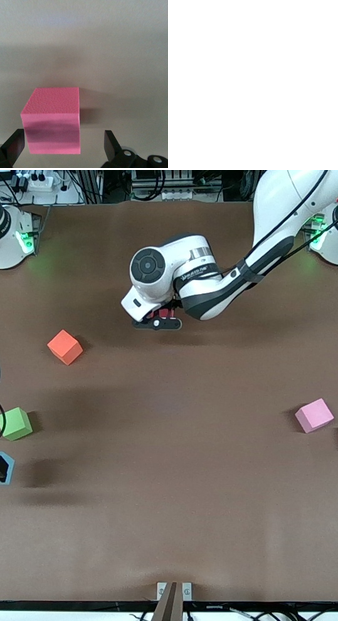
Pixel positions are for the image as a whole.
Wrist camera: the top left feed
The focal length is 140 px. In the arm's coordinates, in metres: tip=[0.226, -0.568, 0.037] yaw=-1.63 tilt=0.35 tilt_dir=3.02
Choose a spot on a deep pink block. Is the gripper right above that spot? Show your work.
Deep pink block: at (52, 120)
Where the gripper would land: (64, 136)
Gap right in the image ≈ -0.008 m
Gap up in the image ≈ 0.041 m
Image right, in the arm's axes = (cos(yaw), sin(yaw)) = (cos(-1.63), sin(-1.63)) = (-0.059, -0.998)
Image up, in the arm's axes = (-sin(yaw), cos(yaw)) = (0.998, -0.059)
Move = gap right * image right + gap up * image up = -0.008 * (-0.059, -0.998) + 0.041 * (0.998, -0.059) = (0.041, 0.006) m
Target = tip + move = (0.226, -0.568) + (0.041, 0.006) = (0.267, -0.562) m
Distance to move = sqrt(0.041^2 + 0.006^2) = 0.041 m
Lined up (within 0.02 m)? 0.041 >= 0.02, so no
